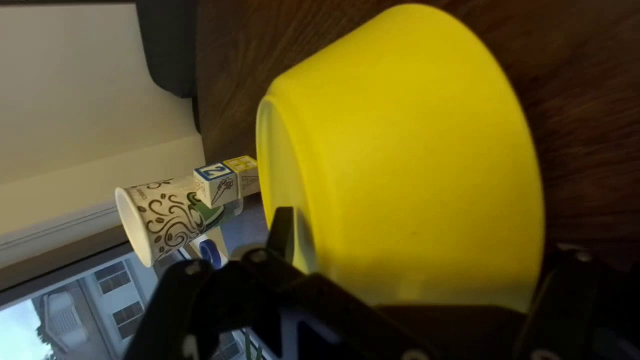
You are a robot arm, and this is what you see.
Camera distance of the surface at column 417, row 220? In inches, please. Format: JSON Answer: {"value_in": 4.9}
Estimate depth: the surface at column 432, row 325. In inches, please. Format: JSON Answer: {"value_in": 3.5}
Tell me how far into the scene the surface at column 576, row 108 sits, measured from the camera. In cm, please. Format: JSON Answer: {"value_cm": 15.6}
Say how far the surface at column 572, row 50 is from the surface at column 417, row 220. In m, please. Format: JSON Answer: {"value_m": 0.101}
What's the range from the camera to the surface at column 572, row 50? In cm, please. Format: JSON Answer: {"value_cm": 15.1}
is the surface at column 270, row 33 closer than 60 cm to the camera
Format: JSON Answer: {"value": true}
